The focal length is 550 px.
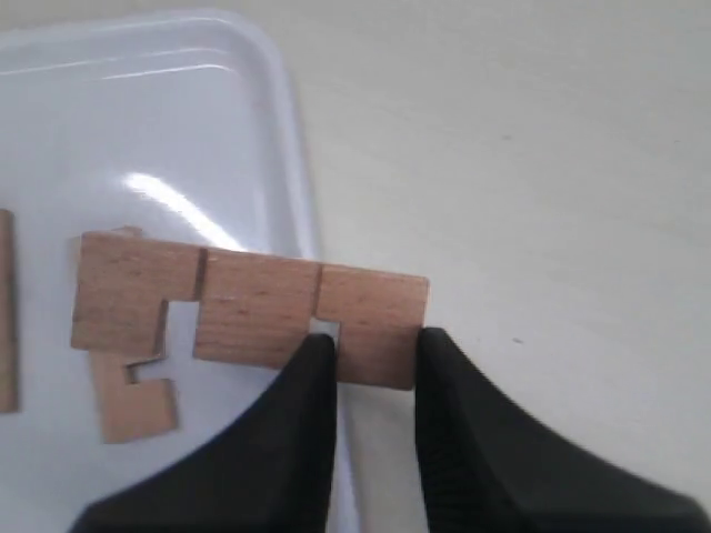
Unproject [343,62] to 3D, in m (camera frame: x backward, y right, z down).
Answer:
(-0.229, -0.004, -0.076)

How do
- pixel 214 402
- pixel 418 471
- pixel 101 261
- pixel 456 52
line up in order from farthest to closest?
1. pixel 456 52
2. pixel 214 402
3. pixel 101 261
4. pixel 418 471

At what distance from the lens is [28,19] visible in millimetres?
229

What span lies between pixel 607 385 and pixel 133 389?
17.5 centimetres

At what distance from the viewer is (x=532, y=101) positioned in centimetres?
22.6

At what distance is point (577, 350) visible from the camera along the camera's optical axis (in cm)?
20.8

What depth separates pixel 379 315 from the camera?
13.3 centimetres

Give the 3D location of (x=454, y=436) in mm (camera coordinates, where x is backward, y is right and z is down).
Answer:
(-74, 14, 26)

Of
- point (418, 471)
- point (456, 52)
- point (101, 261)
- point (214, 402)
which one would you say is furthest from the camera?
point (456, 52)

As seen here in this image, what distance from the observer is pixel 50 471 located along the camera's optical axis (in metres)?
0.20

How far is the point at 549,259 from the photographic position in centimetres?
21.4

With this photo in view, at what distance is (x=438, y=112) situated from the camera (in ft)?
0.74

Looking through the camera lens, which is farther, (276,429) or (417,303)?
(417,303)

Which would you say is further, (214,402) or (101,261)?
(214,402)

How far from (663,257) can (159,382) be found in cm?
19.8

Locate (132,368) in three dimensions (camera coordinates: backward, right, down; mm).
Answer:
(-207, -83, 46)

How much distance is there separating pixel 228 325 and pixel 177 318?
0.09m

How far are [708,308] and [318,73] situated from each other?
0.18 meters

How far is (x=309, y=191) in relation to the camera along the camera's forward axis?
0.708ft

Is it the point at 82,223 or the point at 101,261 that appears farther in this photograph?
the point at 82,223

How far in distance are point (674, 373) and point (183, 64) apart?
228 mm

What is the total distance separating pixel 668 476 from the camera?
0.20 metres

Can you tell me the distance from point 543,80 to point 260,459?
0.21 m
